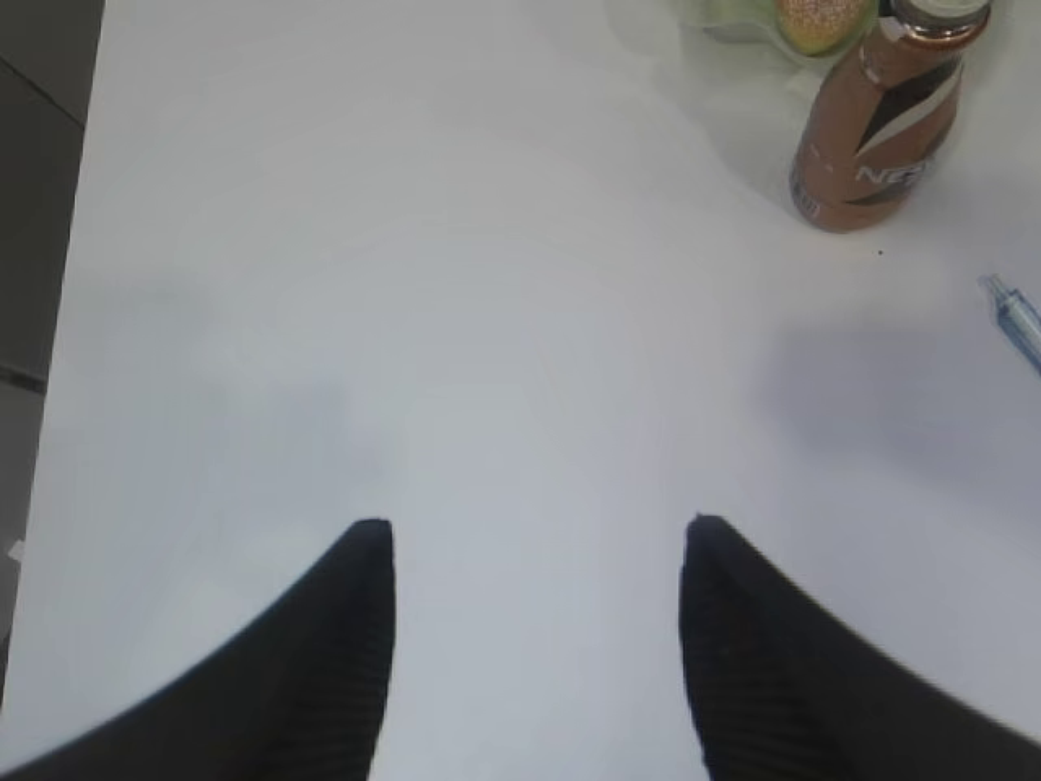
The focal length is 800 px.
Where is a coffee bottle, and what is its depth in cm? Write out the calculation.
Location: (887, 101)
Endpoints: (821, 84), (948, 129)
Span in pixels = sqrt((948 - 821)^2 + (129 - 84)^2) = 135 px
Real span ≈ 5.4 cm
Depth = focal length * real span / span in pixels = 800 * 5.4 / 135 = 32.0 cm
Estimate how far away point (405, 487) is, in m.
0.40
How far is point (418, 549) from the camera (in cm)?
39.3
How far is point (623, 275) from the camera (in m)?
0.42
